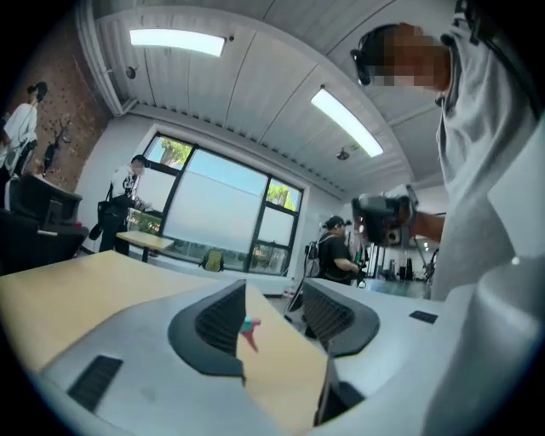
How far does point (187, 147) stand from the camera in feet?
6.897

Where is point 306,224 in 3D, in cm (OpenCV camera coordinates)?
(68.8, 15.5, 283.6)

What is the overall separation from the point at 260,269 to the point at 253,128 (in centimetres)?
276.3

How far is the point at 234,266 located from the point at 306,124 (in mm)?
2808

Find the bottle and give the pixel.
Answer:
[249, 328]

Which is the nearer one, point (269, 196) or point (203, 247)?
point (203, 247)

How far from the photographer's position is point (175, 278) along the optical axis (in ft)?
1.927

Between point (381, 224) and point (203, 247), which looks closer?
point (381, 224)

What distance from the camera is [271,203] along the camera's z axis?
281.5cm

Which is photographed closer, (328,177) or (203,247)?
(203,247)

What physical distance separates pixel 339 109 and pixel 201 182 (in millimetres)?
2444

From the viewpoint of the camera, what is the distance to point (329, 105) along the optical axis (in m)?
1.007

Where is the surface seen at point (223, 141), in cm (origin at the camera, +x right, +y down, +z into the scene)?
(-98.1, -143.5, 213.5)

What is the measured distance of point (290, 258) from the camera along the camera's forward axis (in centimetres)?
292.6

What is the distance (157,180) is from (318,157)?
3108 mm

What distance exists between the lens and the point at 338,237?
1340 mm

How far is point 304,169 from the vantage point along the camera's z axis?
2.808 meters

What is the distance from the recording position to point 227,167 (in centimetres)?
247.4
